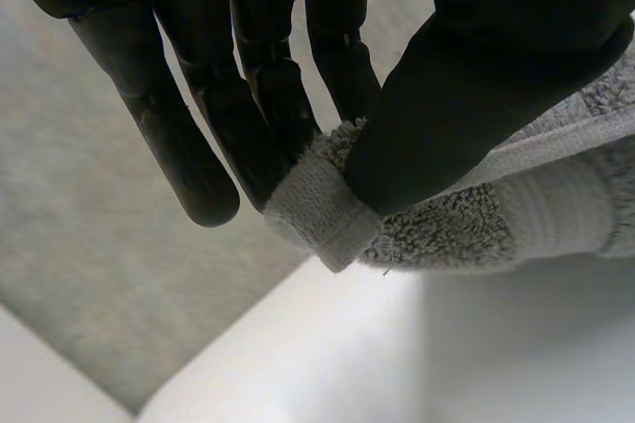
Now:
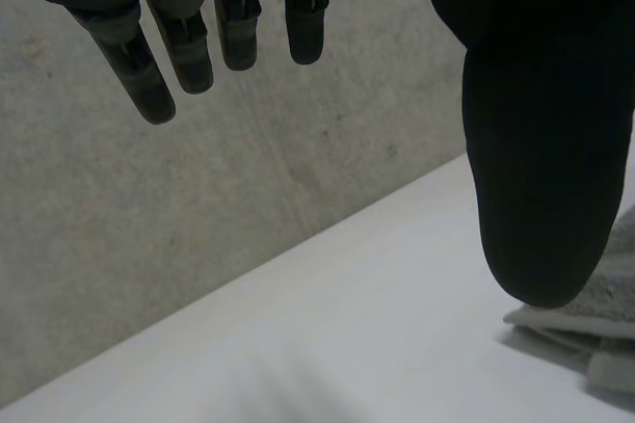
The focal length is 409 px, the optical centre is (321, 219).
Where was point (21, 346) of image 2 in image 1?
[168, 325]
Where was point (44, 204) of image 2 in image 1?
[153, 191]
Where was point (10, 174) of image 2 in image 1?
[118, 169]
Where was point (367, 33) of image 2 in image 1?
out of view
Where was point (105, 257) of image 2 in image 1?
[219, 230]
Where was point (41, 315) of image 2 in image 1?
[177, 295]
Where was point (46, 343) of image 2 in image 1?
[188, 319]
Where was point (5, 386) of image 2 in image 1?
[165, 361]
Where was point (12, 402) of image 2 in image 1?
[175, 374]
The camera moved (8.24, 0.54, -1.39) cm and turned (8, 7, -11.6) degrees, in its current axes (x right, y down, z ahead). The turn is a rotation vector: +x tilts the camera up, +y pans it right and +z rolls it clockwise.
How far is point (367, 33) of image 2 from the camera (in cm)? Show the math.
In image 1: out of view, so can't triangulate
Depth by eye ~ 73.0 cm
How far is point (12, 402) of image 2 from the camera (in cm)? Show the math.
In image 1: (175, 374)
Lens distortion: small
With the camera's turn undone = (175, 374) rotated by (-8, -7, 11.6) degrees = (66, 412)
Shift in x = 66 - 12 = 54 px
Pixels from centre = 66 - 321 = -255 px
Depth = (focal length * move right - pixels from centre * move ahead) / shift = (409 * 8.24 - (-255) * (-1.39)) / 54 = (3370.16 - 354.45) / 54 = 3015.71 / 54 = 55.8 cm
